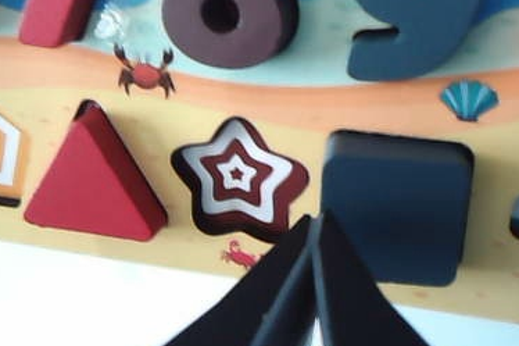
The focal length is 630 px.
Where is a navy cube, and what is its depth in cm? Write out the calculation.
Pixel: (396, 192)
Opposite edges: (386, 281), (402, 136)
Apparent span = sqrt((402 - 386)^2 + (281 - 136)^2) = 146 px
Real span: about 3.3 cm
Distance from the camera = focal length * real span / apparent span = 630 * 3.3 / 146 = 14.2 cm
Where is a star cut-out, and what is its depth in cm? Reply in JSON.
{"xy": [244, 185], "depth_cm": 15.4}
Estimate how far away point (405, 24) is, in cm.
12.2
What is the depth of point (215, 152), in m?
0.152
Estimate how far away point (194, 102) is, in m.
0.144
